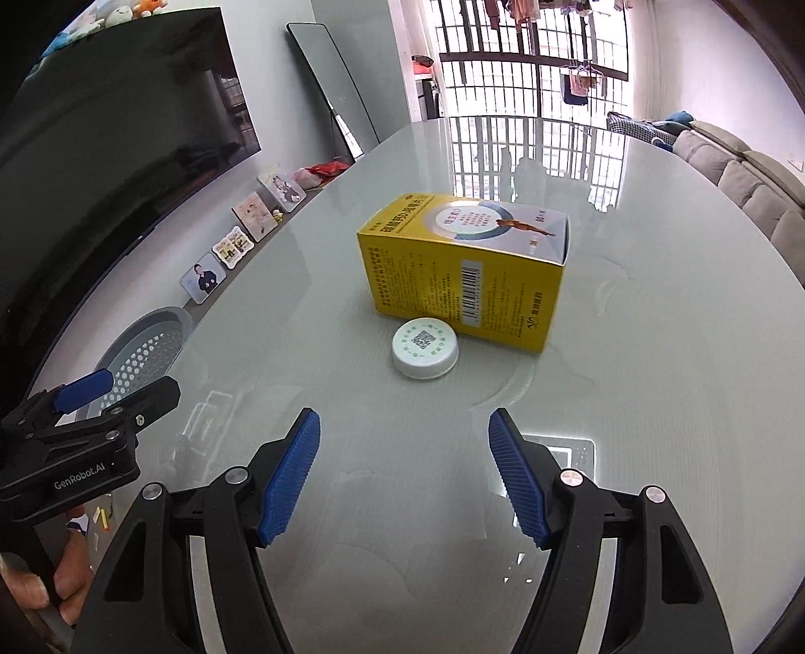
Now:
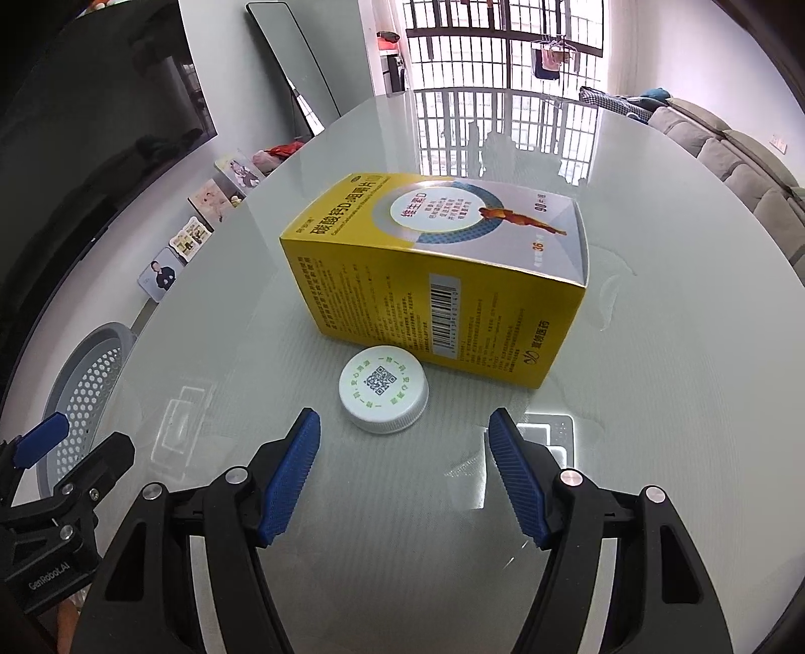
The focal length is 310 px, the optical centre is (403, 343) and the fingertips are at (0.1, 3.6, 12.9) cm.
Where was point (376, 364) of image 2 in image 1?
[420, 329]
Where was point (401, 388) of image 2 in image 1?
[439, 345]
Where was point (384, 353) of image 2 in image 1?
[426, 322]
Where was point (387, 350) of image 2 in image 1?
[428, 320]
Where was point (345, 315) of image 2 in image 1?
[399, 294]
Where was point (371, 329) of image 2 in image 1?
[418, 304]
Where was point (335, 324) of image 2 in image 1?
[390, 302]
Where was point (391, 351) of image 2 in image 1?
[432, 321]
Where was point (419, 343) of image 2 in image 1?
[453, 315]
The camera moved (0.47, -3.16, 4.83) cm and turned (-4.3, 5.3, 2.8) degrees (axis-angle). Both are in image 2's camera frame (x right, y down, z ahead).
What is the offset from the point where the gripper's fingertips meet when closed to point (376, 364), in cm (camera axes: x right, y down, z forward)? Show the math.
Match in image 1: (420, 329)
Lens distortion: small
With the camera's turn undone = (420, 329) rotated by (4.3, -5.3, -2.8) degrees = (390, 305)
Parallax in y = 305 - 364 = -59 px
Pixels from centre = 305 - 343 = -38 px
Depth = (focal length × move down - pixels from centre × move ahead) / parallax = (310 × (-3.16) - (-38) × 4.83) / (-59) = (-979.6 - (-183.54)) / (-59) = -796.06 / (-59) = 13.5 cm
Right of the camera = (x - centre x) × depth / focal length = (376 - 403) × 13.5 / 310 = -1.2 cm
Down from the camera = (y - centre y) × depth / focal length = (364 - 343) × 13.5 / 310 = 0.9 cm
From the fingertips = (right, down, depth) - fingertips = (-1.2, 0.9, 13.5) - (0.1, 3.6, 12.9) = (-1.3, -2.7, 0.6) cm
Between the fingers? no
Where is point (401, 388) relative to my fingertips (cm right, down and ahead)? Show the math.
Match in image 1: (439, 345)
Lens distortion: small
With the camera's turn undone = (439, 345) rotated by (4.3, -5.3, -2.8) degrees = (410, 321)
Parallax in y = 321 - 388 = -67 px
Pixels from centre = 321 - 343 = -22 px
Depth = (focal length × move down - pixels from centre × move ahead) / parallax = (310 × (-3.16) - (-22) × 4.83) / (-67) = (-979.6 - (-106.26)) / (-67) = -873.34 / (-67) = 13.0 cm
Right of the camera = (x - centre x) × depth / focal length = (401 - 403) × 13.0 / 310 = -0.1 cm
Down from the camera = (y - centre y) × depth / focal length = (388 - 343) × 13.0 / 310 = 1.9 cm
From the fingertips = (right, down, depth) - fingertips = (-0.1, 1.9, 13.0) - (0.1, 3.6, 12.9) = (-0.2, -1.7, 0.1) cm
Between the fingers? maybe
